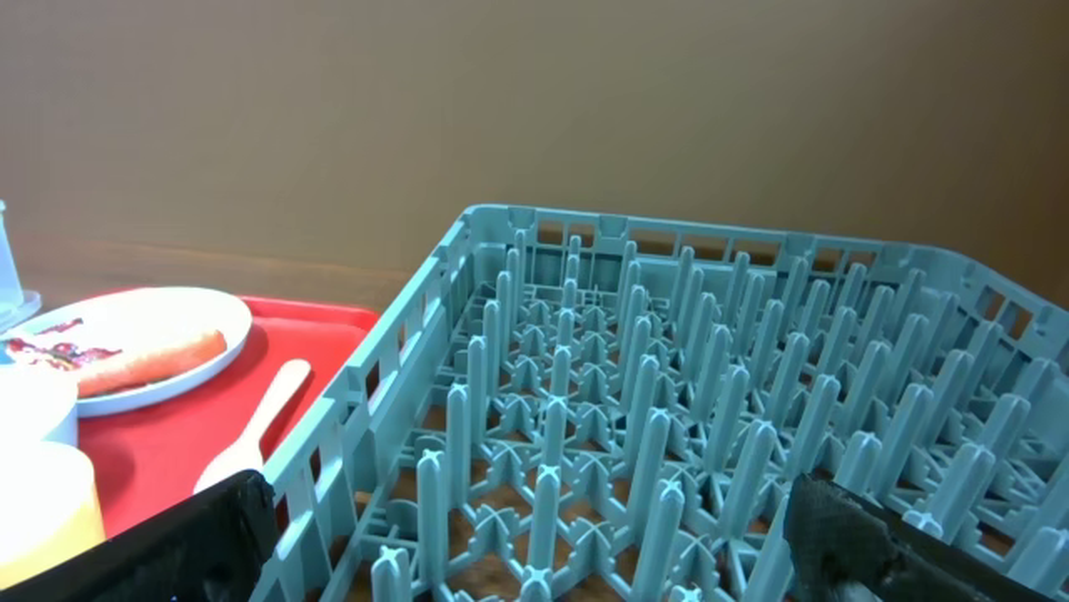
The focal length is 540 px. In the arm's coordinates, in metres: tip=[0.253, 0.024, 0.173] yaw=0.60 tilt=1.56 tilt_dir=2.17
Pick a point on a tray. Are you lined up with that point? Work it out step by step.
Tray: at (184, 425)
Where the gripper would land if lowered vertically: below the image
Gap right in the image ≈ -0.229 m
Gap up in the image ≈ 0.230 m
Image right, in the arm's axes = (cos(yaw), sin(yaw)) = (cos(0.60), sin(0.60)) = (0.825, 0.565)
Image up, in the arm's axes = (-sin(yaw), cos(yaw)) = (-0.565, 0.825)
Move = gap right × image right + gap up × image up = -0.229 × (0.825, 0.565) + 0.230 × (-0.565, 0.825) = (-0.319, 0.060) m
Goal = tip + move = (0.253, 0.024) + (-0.319, 0.060) = (-0.066, 0.084) m
Distance to move = √((-0.319)² + 0.060²) = 0.325 m
Lined up (within 0.02 m)? 0.325 ≥ 0.02, so no
